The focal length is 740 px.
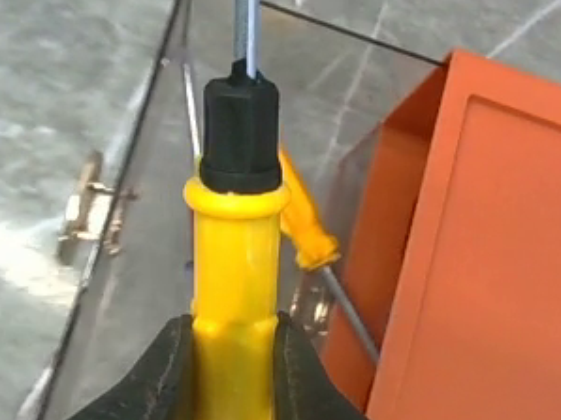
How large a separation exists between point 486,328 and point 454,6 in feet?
0.81

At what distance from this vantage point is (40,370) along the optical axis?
0.34 metres

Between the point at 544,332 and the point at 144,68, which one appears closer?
the point at 544,332

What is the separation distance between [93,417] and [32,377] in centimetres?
26.5

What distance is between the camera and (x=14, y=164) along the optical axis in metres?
0.35

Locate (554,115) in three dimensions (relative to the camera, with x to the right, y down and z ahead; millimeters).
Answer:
(89, -30, 245)

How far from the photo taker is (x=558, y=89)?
24.7 centimetres

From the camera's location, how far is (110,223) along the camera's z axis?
0.36 metres

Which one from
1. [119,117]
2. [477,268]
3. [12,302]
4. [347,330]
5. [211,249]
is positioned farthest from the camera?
[119,117]

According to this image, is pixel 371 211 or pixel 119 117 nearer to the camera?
pixel 371 211

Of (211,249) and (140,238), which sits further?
(140,238)

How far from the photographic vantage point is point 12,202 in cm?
35.1

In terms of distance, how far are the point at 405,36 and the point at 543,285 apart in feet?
0.70

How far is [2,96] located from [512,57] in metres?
0.27

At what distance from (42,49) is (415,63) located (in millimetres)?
196

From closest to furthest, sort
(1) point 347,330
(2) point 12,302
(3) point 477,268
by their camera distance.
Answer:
(3) point 477,268 → (1) point 347,330 → (2) point 12,302

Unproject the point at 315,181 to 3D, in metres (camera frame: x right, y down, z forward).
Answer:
(0.018, -0.014, 0.383)

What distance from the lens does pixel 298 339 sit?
0.422 ft

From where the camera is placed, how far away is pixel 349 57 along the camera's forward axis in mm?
401

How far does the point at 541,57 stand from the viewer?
0.42 meters

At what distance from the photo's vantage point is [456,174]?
0.24 metres

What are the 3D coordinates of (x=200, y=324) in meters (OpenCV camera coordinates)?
(-0.015, 0.021, 0.135)

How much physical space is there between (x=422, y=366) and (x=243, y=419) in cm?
9.8
